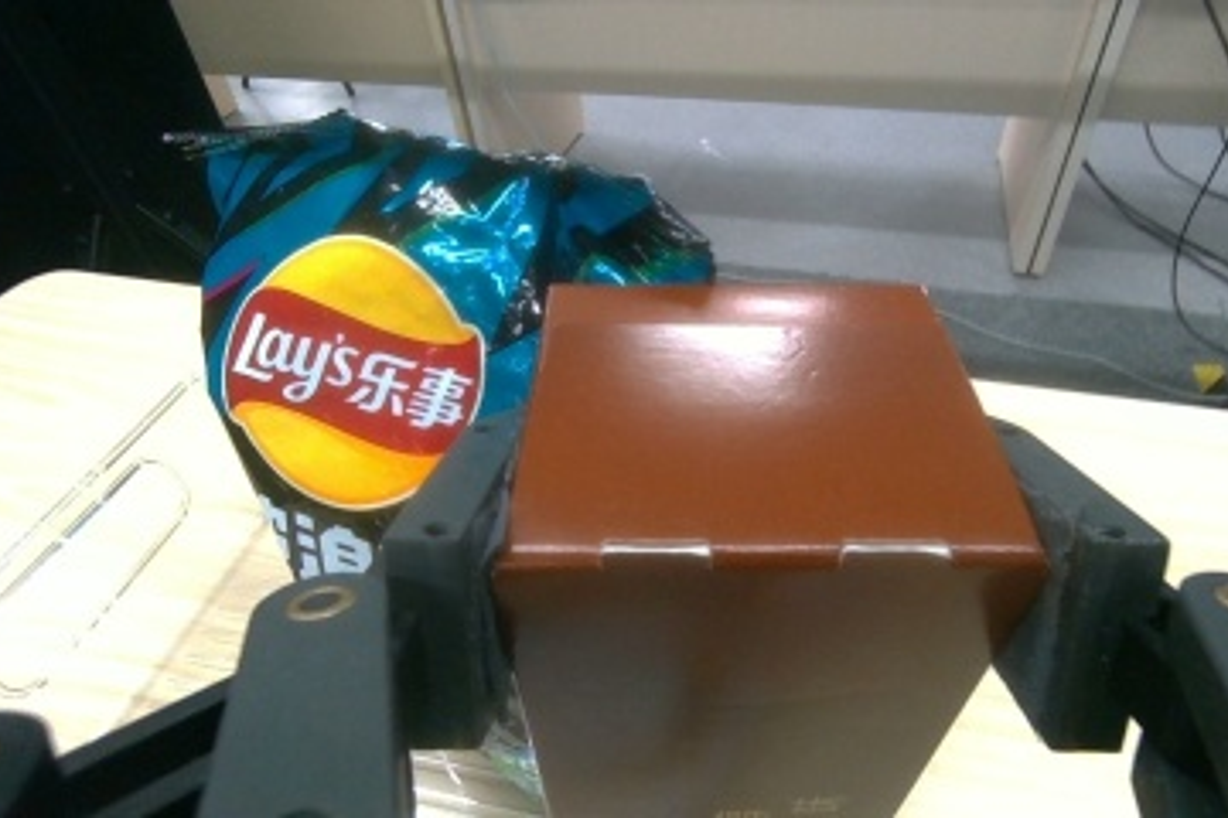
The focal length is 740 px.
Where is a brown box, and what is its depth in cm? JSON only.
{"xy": [772, 567], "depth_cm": 7.3}
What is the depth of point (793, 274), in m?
1.59
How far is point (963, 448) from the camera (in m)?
0.08
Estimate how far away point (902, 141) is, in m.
2.01
